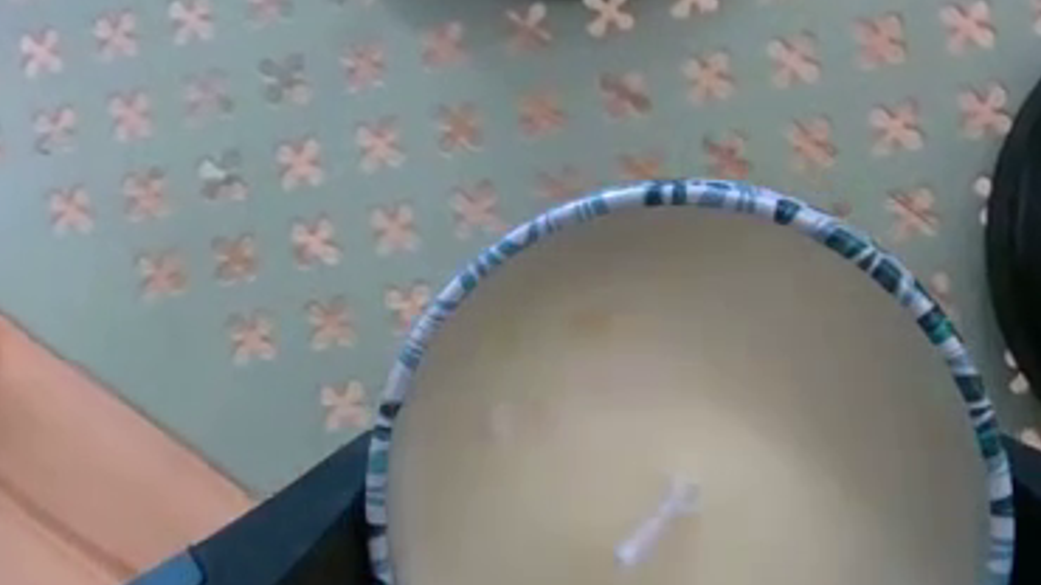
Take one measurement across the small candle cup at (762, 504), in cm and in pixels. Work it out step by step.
Real span ≈ 5.9 cm
Edges: (366, 511), (1011, 500)
Apparent span = √((1011 - 366)² + (511 - 500)²) = 645 px
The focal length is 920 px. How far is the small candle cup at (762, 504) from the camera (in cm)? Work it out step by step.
Depth = focal length · real span / apparent span = 920 · 5.9 / 645 = 8.4 cm
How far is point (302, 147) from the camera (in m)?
0.124
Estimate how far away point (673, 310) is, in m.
0.087
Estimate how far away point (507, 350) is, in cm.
8.6
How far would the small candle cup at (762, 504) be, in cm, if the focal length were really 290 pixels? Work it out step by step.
Depth = focal length · real span / apparent span = 290 · 5.9 / 645 = 2.7 cm
